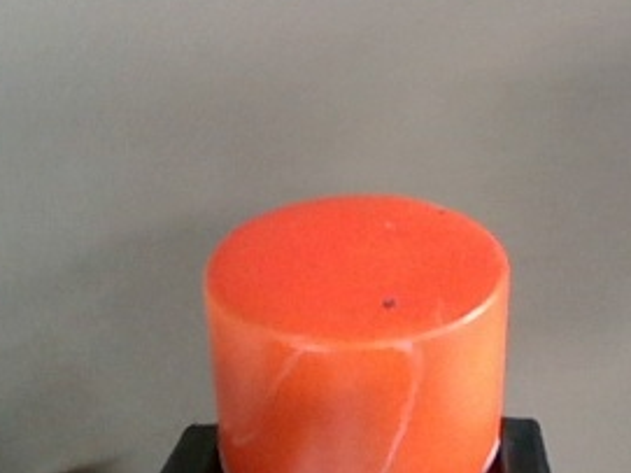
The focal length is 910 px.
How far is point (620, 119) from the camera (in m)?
0.24
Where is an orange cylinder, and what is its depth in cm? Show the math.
Pixel: (352, 306)
Edges: (220, 436), (497, 436)
Span in the image = 497 - 220 = 277 px
True span ≈ 4.1 cm
Distance from the camera = focal length × true span / span in the image = 910 × 4.1 / 277 = 13.5 cm
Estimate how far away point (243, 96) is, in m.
0.22
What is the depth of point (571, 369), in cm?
25.5
